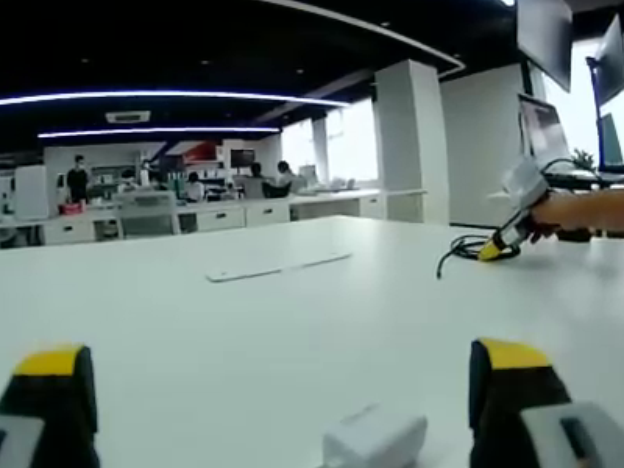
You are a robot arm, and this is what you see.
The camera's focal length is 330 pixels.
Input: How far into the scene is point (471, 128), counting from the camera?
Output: 4.84 m or so.
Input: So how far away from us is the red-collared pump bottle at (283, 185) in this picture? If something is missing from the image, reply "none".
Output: none
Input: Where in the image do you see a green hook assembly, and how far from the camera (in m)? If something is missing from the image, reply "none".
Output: none
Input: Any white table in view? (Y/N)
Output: Y
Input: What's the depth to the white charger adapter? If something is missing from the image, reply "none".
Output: It's about 0.13 m away.
